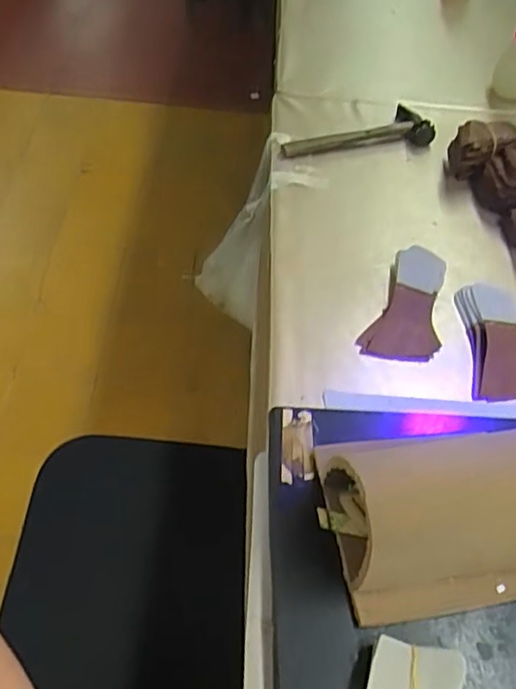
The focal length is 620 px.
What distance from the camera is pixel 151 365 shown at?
61.35 inches

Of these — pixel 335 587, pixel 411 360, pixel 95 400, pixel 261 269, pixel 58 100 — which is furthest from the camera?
pixel 58 100

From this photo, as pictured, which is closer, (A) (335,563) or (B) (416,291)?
(A) (335,563)

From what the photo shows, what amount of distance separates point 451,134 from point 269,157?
28.3 cm

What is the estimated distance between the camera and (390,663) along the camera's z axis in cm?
48.1

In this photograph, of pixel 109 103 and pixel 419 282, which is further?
pixel 109 103

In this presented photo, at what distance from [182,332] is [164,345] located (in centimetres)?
5.8

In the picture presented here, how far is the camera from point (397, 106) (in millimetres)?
1010

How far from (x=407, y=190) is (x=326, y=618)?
0.605m

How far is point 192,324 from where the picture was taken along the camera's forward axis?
154.6 centimetres

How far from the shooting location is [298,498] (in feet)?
1.914

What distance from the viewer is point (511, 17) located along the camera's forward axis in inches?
53.37

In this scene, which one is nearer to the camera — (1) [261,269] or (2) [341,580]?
(2) [341,580]

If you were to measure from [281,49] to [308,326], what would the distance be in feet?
2.190

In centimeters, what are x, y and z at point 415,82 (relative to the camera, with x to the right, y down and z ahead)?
(28.4, -47.1, 110.8)

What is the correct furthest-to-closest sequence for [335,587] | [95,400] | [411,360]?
[95,400]
[411,360]
[335,587]

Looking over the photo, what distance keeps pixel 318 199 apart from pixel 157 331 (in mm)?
808

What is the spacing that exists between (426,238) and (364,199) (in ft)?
0.356

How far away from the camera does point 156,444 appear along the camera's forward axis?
896 millimetres

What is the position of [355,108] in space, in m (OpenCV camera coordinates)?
(0.166, -0.401, 1.049)

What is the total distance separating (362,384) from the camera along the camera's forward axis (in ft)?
2.292

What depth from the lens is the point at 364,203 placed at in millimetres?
866

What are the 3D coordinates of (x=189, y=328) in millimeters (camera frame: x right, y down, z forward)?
(-171, -40, 1547)
